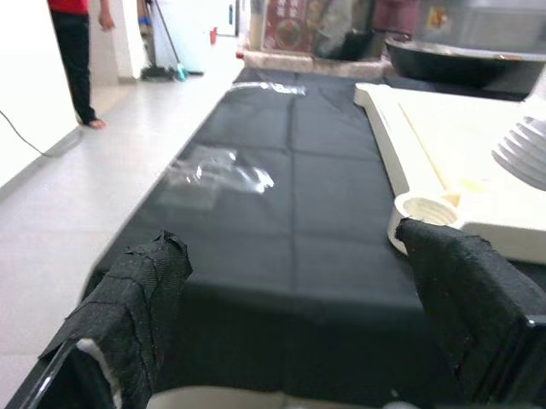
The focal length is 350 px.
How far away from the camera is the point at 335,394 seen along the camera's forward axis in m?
0.283

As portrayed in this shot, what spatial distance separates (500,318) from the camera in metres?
0.064

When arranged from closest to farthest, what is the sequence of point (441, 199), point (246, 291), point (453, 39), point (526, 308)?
point (526, 308) → point (246, 291) → point (441, 199) → point (453, 39)

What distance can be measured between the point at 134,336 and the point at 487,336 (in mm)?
69

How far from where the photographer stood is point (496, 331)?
0.213ft

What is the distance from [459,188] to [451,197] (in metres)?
0.037

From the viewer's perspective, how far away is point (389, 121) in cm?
55.0

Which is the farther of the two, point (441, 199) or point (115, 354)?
point (441, 199)

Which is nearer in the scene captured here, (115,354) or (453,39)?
(115,354)

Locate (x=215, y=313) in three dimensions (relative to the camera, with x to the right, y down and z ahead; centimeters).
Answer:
(-4.8, 8.5, 27.1)

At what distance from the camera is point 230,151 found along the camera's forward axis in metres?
0.482

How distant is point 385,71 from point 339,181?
97.2 centimetres

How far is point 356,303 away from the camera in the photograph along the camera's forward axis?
0.867 feet

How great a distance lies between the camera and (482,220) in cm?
30.7

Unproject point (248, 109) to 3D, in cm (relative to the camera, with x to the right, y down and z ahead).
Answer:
(-5.3, -18.2, 65.0)

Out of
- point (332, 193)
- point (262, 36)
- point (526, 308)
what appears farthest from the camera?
point (262, 36)

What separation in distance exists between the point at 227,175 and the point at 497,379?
1.242 feet

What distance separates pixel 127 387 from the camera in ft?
0.215

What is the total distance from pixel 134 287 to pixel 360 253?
26.7 cm

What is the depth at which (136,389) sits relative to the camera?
6.8 cm

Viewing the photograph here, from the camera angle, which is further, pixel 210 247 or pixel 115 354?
pixel 210 247

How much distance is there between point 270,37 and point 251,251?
113.6cm

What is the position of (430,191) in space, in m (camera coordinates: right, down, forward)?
(0.161, -0.015, 0.361)
